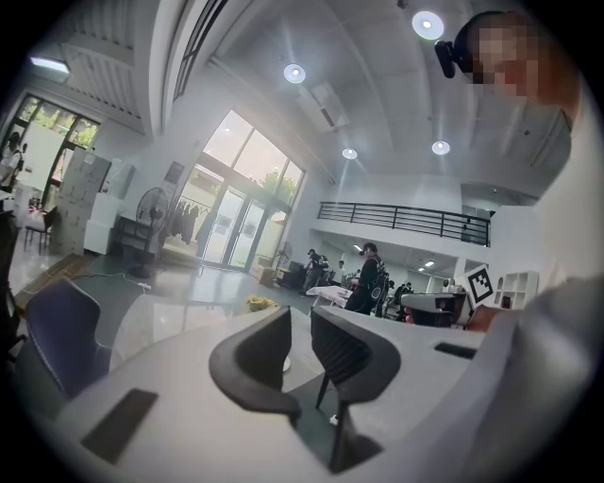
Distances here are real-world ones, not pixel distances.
So how far is point (305,210) from point (409,162)? Round it. Write numbers in words.
Four hundred twenty-one centimetres.
depth from camera for point (170,240)
Round it. Write numbers in words.
Two hundred fifty-nine centimetres.
Is point (305,210) or point (366,235) the nearer one?
Point (366,235).
Find the distance between point (409,162) and the camera. Round it. Write numbers in words.
Three hundred seventy-eight centimetres.
In this photo, does point (278,159) lie less than 200 centimetres from the point the shot was taken from? Write 1 for yes and 0 for no.
0
What depth does the camera see point (226,163) at? Round it. Write numbers in words.
Three hundred thirty-five centimetres.
Point (255,231) — depth? Round it. Write numbers in words.
Four hundred forty-eight centimetres.
